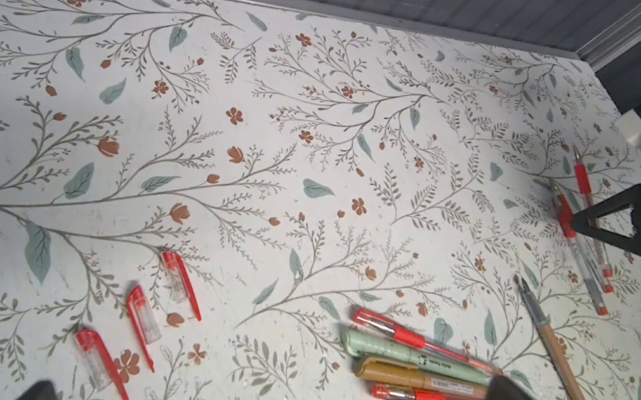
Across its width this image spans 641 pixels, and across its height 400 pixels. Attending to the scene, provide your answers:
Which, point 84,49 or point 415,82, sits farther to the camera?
point 415,82

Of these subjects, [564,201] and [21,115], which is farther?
[564,201]

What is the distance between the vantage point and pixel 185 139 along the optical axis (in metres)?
0.35

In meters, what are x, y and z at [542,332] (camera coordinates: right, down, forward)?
(0.212, 0.117, 0.459)

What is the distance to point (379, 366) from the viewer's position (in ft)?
1.13

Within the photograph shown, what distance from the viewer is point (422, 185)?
0.47 m

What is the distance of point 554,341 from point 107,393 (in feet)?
1.32

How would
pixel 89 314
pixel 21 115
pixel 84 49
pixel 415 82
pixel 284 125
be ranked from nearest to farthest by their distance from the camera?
1. pixel 89 314
2. pixel 21 115
3. pixel 84 49
4. pixel 284 125
5. pixel 415 82

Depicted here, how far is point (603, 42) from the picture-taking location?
83.4 centimetres

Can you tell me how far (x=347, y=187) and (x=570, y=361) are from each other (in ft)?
0.89

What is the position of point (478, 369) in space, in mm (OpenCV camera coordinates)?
(132, 133, 400)

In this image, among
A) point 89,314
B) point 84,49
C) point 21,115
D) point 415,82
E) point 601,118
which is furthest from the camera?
point 601,118

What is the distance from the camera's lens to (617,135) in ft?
2.44

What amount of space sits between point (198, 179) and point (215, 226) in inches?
1.58

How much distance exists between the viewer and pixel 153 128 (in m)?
0.34

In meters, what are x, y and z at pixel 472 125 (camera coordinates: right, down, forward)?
(0.188, -0.091, 0.562)

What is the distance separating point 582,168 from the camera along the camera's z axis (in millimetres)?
631

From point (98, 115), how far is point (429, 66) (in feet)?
1.39

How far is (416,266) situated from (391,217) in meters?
0.05

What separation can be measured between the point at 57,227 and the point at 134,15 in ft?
0.68

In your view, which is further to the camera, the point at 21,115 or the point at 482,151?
the point at 482,151

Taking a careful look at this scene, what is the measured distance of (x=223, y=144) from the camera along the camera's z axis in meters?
0.37

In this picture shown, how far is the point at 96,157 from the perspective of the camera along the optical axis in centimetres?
30.5
